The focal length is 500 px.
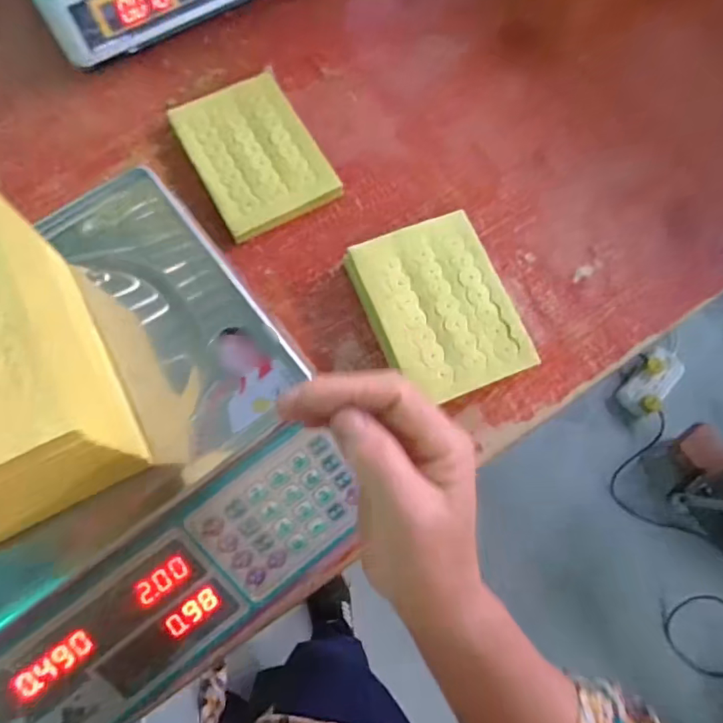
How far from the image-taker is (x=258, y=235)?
0.481 m

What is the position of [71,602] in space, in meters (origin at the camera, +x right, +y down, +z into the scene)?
(-0.187, 0.156, 0.321)

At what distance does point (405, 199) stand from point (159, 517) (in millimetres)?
362

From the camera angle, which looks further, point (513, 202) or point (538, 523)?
point (538, 523)

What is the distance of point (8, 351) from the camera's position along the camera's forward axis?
224 mm

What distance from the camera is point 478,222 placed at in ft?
1.629

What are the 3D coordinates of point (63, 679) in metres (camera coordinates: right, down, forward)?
(-0.195, 0.207, 0.325)

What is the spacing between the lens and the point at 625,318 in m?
0.473

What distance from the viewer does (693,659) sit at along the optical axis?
1285 mm

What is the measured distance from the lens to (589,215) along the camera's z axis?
1.621 feet

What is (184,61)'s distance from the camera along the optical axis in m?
0.527

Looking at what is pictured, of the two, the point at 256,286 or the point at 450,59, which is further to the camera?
the point at 450,59

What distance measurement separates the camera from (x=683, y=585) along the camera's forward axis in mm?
1253

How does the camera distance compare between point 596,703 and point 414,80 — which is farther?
point 414,80

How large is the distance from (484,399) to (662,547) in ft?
3.714

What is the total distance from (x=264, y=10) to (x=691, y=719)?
5.487ft

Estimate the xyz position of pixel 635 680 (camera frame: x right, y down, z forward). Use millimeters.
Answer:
(688, 800, 1248)

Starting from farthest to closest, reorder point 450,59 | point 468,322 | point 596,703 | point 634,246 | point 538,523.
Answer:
point 538,523 > point 450,59 > point 634,246 > point 468,322 > point 596,703

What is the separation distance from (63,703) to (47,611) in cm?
6.7

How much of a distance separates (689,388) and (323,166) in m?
1.250

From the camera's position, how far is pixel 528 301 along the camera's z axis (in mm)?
474

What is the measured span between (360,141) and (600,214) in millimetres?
252

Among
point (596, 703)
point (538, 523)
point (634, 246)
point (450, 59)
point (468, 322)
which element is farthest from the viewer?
point (538, 523)
